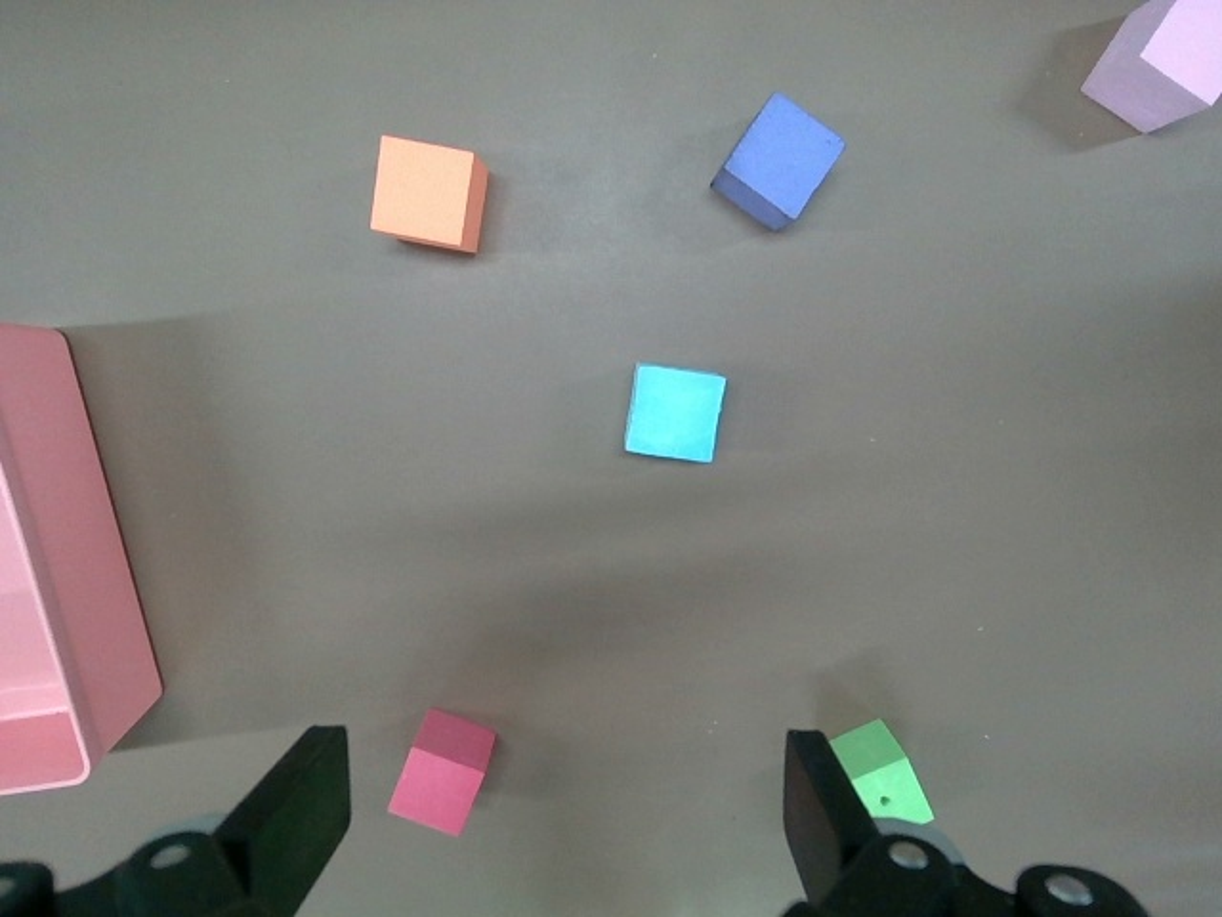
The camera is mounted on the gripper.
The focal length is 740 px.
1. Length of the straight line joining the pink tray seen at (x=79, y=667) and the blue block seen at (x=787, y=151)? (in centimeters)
58.7
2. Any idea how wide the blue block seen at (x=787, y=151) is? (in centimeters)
5.8
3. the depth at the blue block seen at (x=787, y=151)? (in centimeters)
47.5
